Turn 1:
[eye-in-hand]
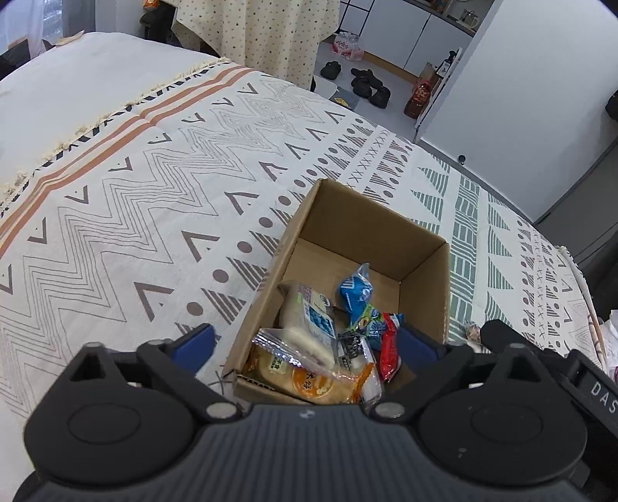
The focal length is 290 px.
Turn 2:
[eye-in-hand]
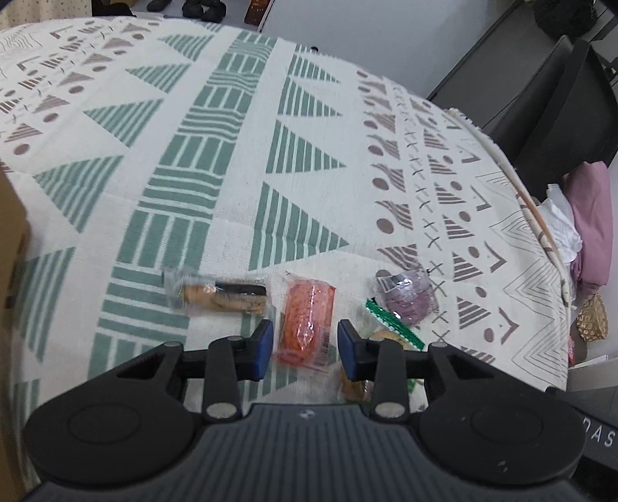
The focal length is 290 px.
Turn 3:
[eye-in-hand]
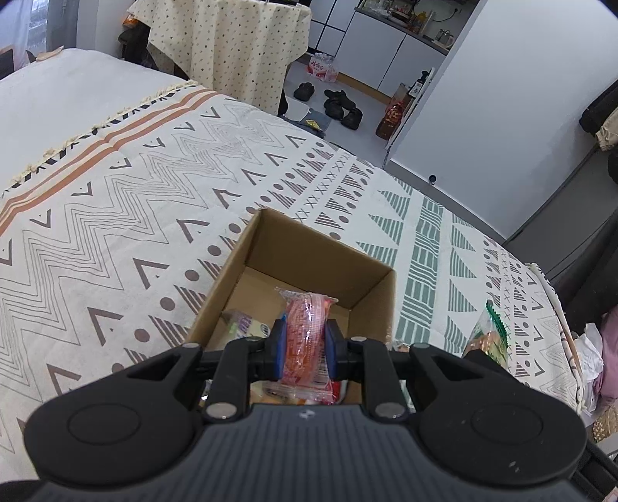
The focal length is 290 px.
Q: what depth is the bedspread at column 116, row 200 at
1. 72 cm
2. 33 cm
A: 2
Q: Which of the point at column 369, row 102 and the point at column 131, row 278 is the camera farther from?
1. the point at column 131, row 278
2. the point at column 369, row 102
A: 2
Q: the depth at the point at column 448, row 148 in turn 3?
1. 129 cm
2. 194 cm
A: 1
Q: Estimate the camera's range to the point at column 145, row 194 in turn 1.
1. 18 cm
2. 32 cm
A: 2
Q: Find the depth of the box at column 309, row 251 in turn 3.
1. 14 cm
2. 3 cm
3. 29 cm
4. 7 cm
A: 3
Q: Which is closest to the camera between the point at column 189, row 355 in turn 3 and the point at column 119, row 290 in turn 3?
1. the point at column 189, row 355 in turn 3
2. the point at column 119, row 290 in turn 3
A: 1
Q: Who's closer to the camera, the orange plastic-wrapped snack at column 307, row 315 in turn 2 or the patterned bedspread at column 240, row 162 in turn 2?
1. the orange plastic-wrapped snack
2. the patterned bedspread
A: 1
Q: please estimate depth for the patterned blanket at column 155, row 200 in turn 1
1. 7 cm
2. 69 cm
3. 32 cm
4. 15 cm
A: 3
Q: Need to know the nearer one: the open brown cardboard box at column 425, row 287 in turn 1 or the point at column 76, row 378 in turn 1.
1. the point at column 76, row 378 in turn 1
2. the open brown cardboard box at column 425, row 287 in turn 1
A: 1
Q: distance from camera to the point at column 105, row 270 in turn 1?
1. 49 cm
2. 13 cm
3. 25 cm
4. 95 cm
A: 3
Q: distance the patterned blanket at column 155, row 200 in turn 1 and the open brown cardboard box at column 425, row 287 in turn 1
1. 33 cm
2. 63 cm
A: 1
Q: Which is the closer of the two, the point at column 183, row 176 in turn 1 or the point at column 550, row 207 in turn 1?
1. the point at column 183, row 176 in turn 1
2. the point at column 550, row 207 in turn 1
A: 1
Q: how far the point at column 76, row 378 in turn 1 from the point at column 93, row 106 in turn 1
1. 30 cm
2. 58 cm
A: 2
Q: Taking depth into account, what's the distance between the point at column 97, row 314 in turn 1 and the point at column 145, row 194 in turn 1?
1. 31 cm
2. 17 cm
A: 2
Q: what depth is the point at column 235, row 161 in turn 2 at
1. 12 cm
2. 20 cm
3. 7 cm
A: 2
